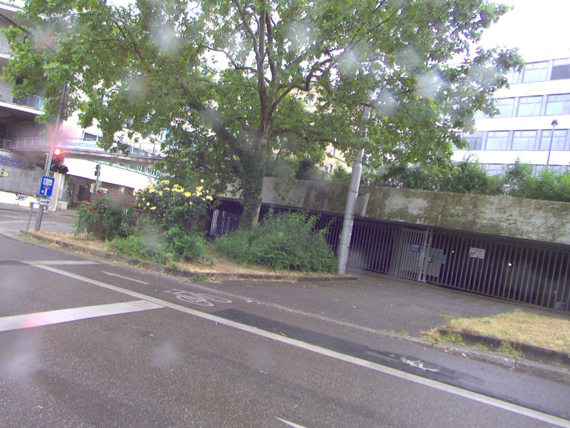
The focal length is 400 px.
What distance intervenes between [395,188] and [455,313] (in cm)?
956

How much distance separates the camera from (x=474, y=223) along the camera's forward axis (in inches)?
683

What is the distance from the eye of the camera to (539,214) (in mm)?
16257

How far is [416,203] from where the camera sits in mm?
18868

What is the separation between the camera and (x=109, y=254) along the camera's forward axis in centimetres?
1071

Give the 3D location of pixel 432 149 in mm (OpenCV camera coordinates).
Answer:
(3938, -1673, 11149)

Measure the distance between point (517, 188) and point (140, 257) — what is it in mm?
15342

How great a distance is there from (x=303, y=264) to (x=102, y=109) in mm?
12686

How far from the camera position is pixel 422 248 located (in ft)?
63.9

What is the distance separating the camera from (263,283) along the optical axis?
10668mm

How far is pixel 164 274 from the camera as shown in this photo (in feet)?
31.1

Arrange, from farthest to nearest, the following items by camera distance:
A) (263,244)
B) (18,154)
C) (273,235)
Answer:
(18,154) → (273,235) → (263,244)

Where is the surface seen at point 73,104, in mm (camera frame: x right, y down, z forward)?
(-8858, -4413, 15944)

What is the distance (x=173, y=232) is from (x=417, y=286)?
11.0m

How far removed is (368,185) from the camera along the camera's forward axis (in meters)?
20.8

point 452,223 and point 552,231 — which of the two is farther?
point 452,223

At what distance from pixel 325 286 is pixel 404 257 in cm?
881

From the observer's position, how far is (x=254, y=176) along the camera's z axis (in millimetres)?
16053

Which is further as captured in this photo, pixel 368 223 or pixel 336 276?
pixel 368 223

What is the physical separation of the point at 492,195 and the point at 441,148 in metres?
8.42

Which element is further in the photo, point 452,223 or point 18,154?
point 18,154

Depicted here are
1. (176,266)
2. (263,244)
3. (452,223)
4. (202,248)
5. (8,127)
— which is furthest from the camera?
(8,127)

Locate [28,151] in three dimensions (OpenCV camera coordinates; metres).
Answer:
(-23.12, -5.42, 34.01)
